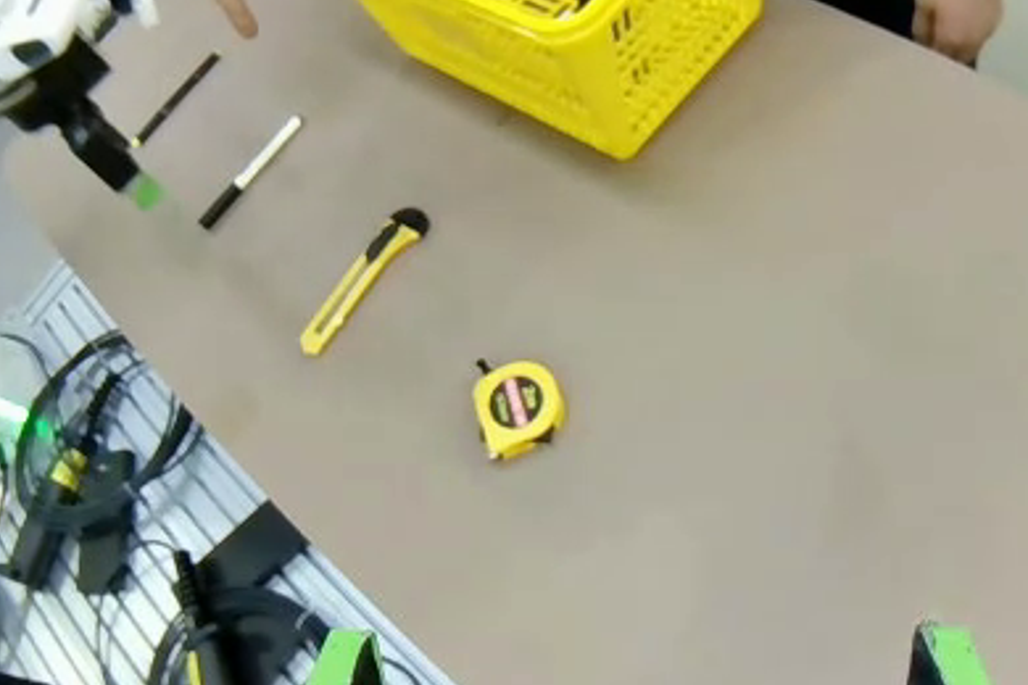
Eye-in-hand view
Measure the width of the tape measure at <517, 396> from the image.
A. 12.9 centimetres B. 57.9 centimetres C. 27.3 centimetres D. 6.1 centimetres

D

